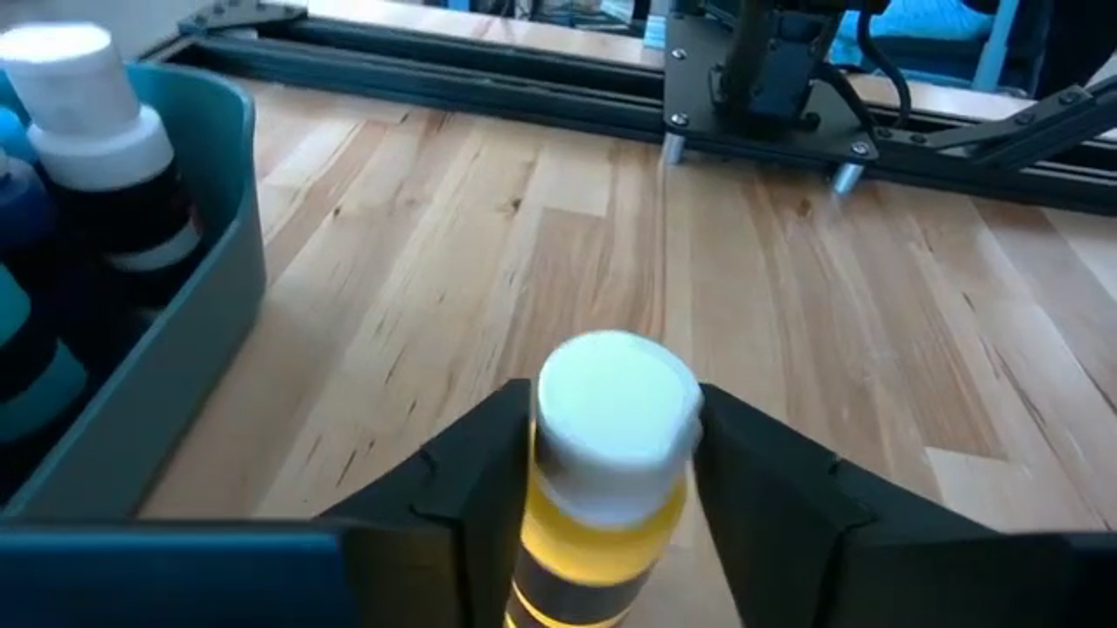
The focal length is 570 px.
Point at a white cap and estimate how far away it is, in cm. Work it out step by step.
Position in the image: (618, 393)
Edge pixels: (618, 332), (618, 527)
Size in the image = 527 - 332 = 195 px
True size ≈ 3.2 cm
Depth = focal length × true size / size in the image = 570 × 3.2 / 195 = 9.4 cm
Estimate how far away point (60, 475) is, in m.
0.126
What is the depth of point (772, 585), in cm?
7.5
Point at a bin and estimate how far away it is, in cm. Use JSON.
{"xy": [91, 480], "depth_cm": 13.8}
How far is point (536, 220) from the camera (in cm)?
28.9
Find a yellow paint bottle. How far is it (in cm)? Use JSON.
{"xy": [618, 428], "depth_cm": 8.4}
